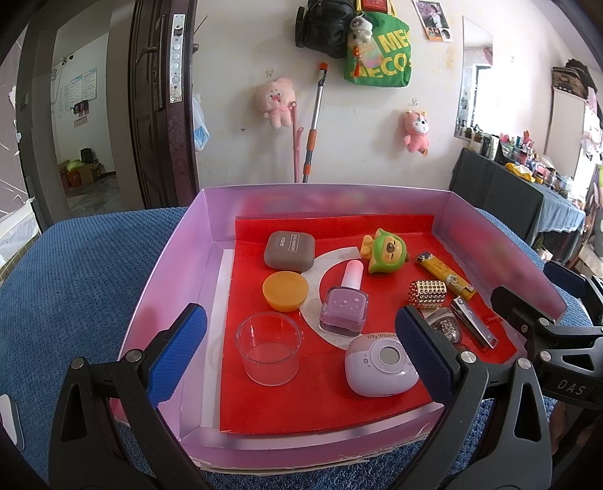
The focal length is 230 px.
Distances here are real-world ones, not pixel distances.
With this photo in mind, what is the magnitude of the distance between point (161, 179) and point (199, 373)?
61.7 centimetres

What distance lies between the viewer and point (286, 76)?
34.22 inches

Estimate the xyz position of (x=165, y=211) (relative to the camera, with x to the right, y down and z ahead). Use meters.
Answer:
(-0.207, -0.045, 0.314)

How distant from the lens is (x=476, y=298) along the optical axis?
185 mm

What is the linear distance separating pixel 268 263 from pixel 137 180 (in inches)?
47.61

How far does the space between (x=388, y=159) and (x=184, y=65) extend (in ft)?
3.492

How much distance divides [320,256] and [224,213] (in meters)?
0.111

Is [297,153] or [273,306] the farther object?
[297,153]

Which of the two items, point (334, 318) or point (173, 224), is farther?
point (173, 224)

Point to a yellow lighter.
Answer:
(444, 276)

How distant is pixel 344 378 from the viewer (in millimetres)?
133

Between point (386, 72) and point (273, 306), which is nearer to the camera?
point (273, 306)

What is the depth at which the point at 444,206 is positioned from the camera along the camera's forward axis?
0.261 meters

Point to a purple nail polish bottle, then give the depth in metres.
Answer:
(344, 309), 0.162 metres

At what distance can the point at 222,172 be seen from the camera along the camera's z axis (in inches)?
43.96

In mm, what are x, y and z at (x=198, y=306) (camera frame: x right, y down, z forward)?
(-48, 31, 100)

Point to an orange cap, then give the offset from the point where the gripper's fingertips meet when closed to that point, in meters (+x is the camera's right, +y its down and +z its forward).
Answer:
(285, 291), offset (-0.011, 0.005, 0.049)

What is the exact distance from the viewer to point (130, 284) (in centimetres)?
18.7

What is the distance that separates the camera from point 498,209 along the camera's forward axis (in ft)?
2.850

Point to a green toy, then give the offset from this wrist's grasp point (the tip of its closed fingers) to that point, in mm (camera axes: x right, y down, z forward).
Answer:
(385, 251), offset (80, -24, 76)

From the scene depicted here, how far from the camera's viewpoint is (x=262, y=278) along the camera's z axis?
0.210 meters

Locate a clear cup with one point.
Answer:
(268, 349)

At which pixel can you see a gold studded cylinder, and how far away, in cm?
(427, 295), 17.1 cm
